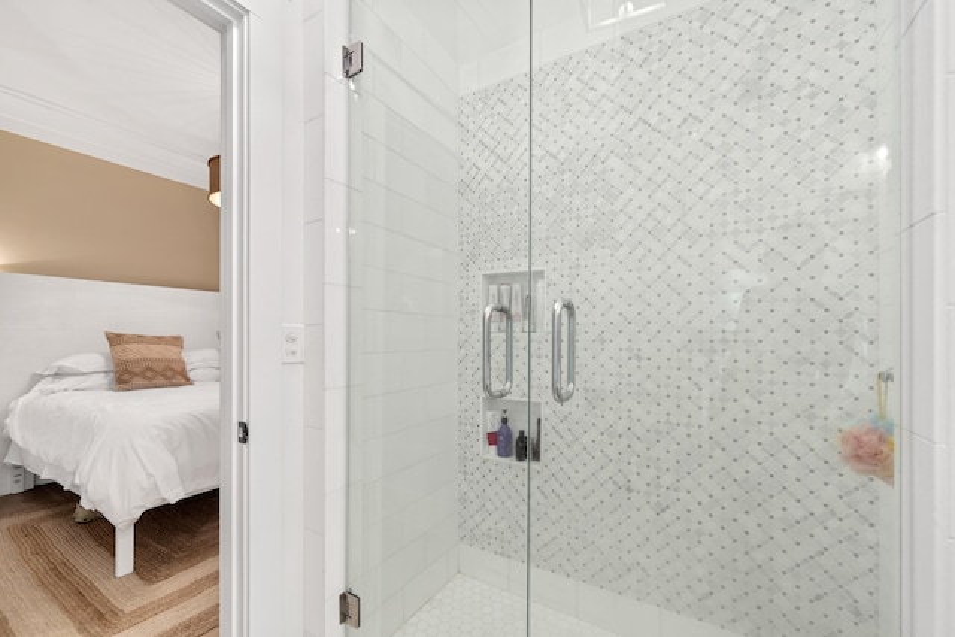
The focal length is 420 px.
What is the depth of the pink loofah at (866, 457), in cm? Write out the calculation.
Edges: (882, 421), (882, 482)
True size ≈ 14.5 cm
Size in the image = 482 − 421 = 61 px
Distance = focal length × true size ÷ size in the image = 420 × 14.5 ÷ 61 = 99.8 cm
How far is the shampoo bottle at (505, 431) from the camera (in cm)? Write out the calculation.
Edges: (505, 409), (504, 458)
True size ≈ 19.8 cm
Size in the image = √((505 − 504)² + (458 − 409)²) = 49 px
Distance = focal length × true size ÷ size in the image = 420 × 19.8 ÷ 49 = 169.7 cm
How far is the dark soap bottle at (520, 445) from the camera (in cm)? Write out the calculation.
Edges: (521, 429), (521, 462)
True size ≈ 13.1 cm
Size in the image = 462 − 429 = 33 px
Distance = focal length × true size ÷ size in the image = 420 × 13.1 ÷ 33 = 166.7 cm
